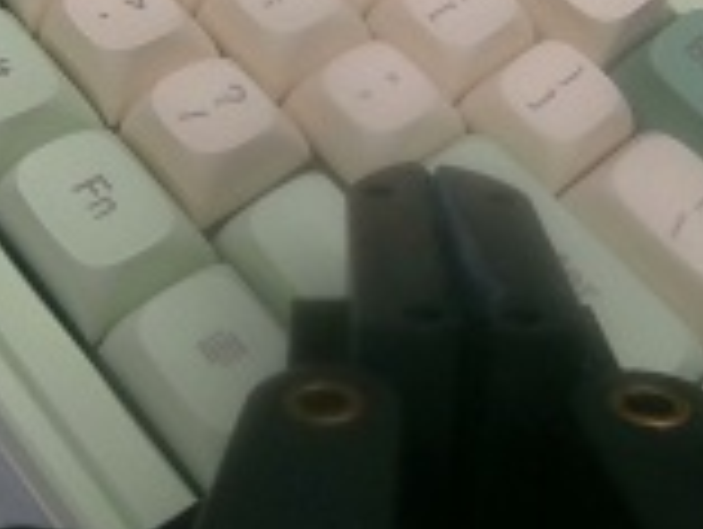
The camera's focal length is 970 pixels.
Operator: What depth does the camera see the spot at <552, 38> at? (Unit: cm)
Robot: Somewhere near 13.5cm.
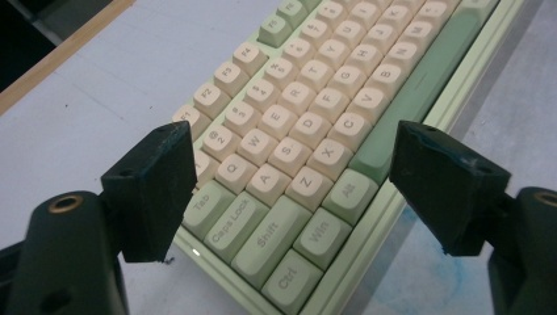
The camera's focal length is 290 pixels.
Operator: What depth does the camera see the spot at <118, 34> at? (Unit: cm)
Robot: Somewhere near 32.0cm.
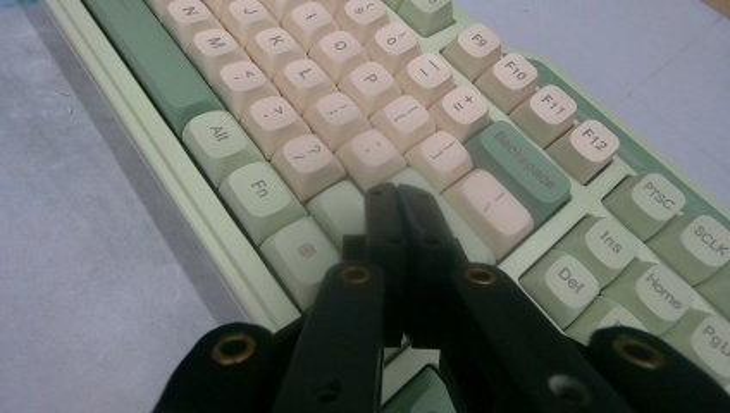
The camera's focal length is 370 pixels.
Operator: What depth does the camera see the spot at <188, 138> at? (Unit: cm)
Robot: Somewhere near 11.7cm.
